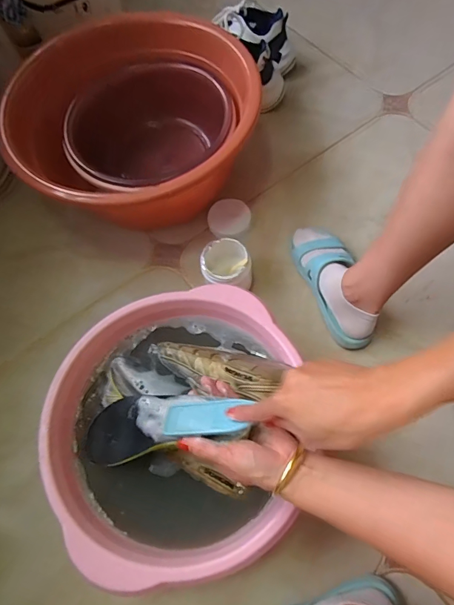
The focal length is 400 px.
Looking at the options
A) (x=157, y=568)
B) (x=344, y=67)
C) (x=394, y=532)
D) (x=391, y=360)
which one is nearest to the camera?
(x=394, y=532)

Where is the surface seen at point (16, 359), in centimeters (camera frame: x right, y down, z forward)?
(-39.5, 10.8, 76.4)

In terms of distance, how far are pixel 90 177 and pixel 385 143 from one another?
59.9cm

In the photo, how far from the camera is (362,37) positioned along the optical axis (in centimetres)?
101.2

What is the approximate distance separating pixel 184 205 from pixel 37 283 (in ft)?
1.156

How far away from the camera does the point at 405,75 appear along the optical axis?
95.6cm

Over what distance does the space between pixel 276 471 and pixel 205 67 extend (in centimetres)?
76.5

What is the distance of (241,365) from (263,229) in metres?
0.370

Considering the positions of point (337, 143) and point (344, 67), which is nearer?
point (337, 143)

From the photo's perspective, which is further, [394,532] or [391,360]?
[391,360]

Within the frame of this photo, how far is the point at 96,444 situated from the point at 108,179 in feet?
1.455

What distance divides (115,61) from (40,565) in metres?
0.931

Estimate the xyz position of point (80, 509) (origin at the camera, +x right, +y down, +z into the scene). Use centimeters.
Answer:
(-17.8, 25.2, 48.7)

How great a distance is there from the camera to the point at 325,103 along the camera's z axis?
90.2 cm

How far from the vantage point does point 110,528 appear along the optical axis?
1.619ft

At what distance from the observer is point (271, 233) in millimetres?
777

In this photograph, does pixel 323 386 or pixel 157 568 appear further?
pixel 157 568

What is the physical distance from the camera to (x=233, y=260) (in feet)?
2.410

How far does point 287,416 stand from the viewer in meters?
0.347

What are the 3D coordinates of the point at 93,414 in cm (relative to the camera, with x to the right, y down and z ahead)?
(-18.7, 15.8, 56.5)

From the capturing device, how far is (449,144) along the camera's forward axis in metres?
0.377

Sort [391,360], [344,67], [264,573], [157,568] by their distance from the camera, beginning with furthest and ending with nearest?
[344,67] → [391,360] → [264,573] → [157,568]

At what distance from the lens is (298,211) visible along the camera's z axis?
2.586ft
